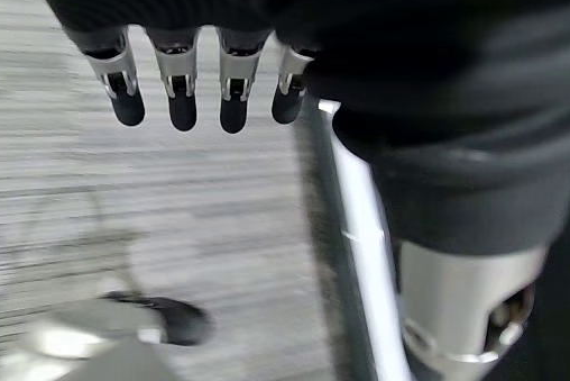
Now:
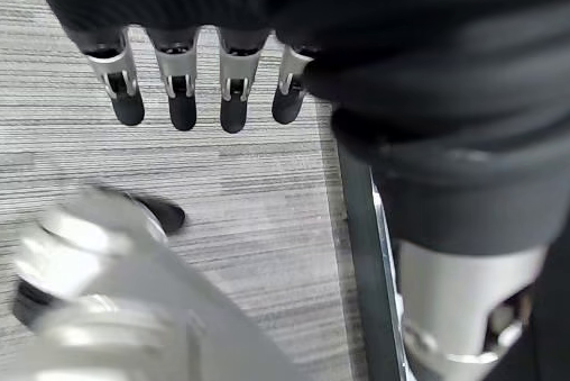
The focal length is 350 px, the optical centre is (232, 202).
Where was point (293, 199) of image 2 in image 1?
[274, 258]
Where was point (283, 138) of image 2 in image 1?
[261, 195]
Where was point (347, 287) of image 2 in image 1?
[339, 352]
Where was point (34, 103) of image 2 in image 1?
[1, 177]
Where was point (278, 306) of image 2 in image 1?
[262, 378]
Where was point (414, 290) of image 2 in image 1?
on the gripper
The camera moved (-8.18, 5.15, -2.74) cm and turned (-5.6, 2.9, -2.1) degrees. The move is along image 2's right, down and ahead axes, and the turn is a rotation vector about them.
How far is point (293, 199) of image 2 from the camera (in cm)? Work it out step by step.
Same point in image 1: (274, 258)
Lens distortion: small
With the camera's turn undone = (274, 258) rotated by (5.6, -2.9, 2.1) degrees = (254, 224)
Disparity in x = 254 - 293 = -39 px
Pixels from centre = 254 - 232 = 22 px
Depth = (focal length × move right - pixels from centre × move ahead) / disparity = (350 × (-8.18) - 22 × (-2.74)) / (-39) = (-2863 - (-60.28)) / (-39) = -2802.72 / (-39) = 71.9 cm
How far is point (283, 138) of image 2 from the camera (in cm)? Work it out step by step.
Same point in image 1: (261, 195)
Lens distortion: small
With the camera's turn undone = (261, 195) rotated by (5.6, -2.9, 2.1) degrees = (244, 161)
Disparity in x = 244 - 283 = -39 px
Pixels from centre = 244 - 232 = 12 px
Depth = (focal length × move right - pixels from centre × move ahead) / disparity = (350 × (-8.18) - 12 × (-2.74)) / (-39) = (-2863 - (-32.88)) / (-39) = -2830.12 / (-39) = 72.6 cm
